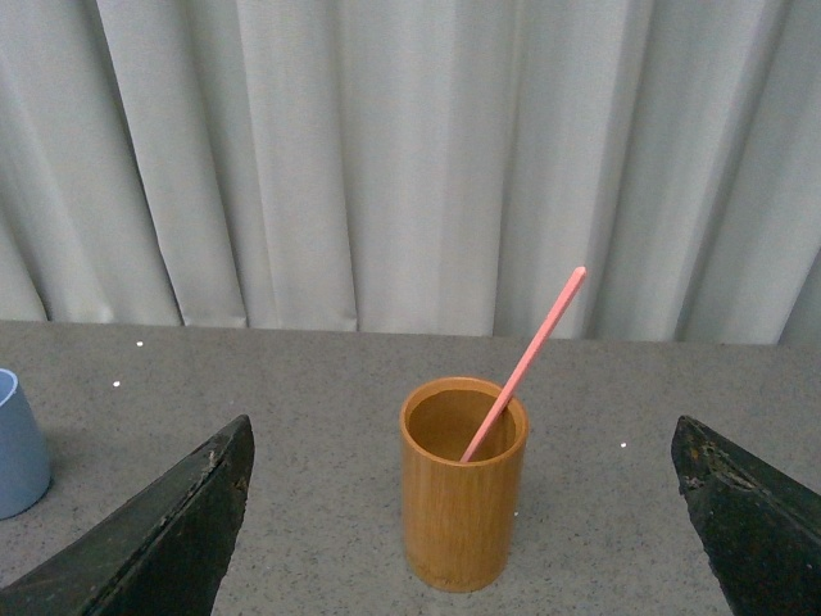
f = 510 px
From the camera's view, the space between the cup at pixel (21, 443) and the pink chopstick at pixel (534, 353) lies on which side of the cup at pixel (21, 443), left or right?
right
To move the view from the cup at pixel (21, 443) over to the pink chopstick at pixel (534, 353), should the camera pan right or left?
right
